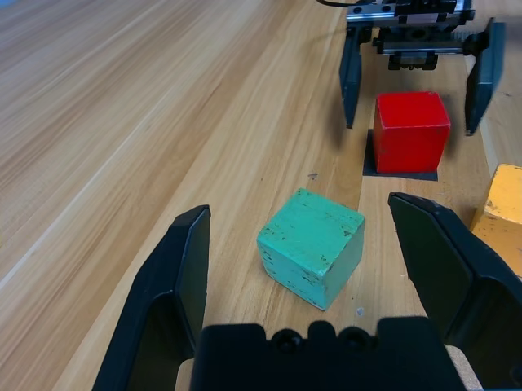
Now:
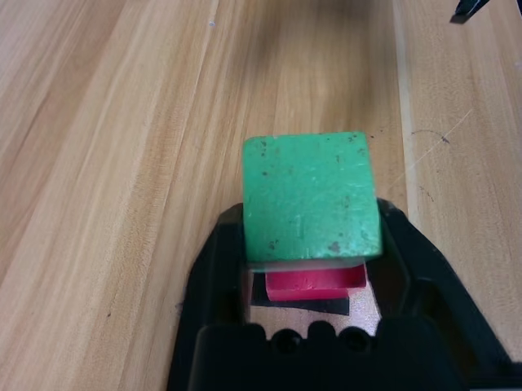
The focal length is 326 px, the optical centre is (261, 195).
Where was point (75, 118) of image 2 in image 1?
[237, 94]
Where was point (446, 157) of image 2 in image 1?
[510, 105]
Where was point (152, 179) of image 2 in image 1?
[289, 120]
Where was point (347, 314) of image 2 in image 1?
[437, 181]
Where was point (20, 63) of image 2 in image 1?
[203, 72]
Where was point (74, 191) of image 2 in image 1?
[237, 126]
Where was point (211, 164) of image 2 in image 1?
[330, 112]
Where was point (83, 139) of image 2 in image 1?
[242, 103]
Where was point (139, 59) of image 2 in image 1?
[279, 67]
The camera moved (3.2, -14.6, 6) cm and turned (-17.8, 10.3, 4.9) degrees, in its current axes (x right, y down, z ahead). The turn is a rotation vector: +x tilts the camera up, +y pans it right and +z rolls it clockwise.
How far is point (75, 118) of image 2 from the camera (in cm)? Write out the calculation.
In image 1: (237, 94)
Lens distortion: small
With the camera's turn undone = (237, 94) rotated by (17.8, -10.3, -4.9) degrees = (151, -34)
Parallax in y = -34 - 118 = -152 px
Pixels from centre = -34 - 195 = -229 px
Depth = (focal length * move down - pixels from centre * move ahead) / parallax = (326 * (-14.6) - (-229) * 6) / (-152) = (-4759.6 - (-1374)) / (-152) = -3385.6 / (-152) = 22.3 cm
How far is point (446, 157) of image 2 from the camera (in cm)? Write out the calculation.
In image 1: (510, 105)
Lens distortion: small
With the camera's turn undone = (510, 105) rotated by (17.8, -10.3, -4.9) degrees = (443, -20)
Parallax in y = -20 - 157 = -177 px
Pixels from centre = -20 - 195 = -215 px
Depth = (focal length * move down - pixels from centre * move ahead) / parallax = (326 * (-14.6) - (-215) * 6) / (-177) = (-4759.6 - (-1290)) / (-177) = -3469.6 / (-177) = 19.6 cm
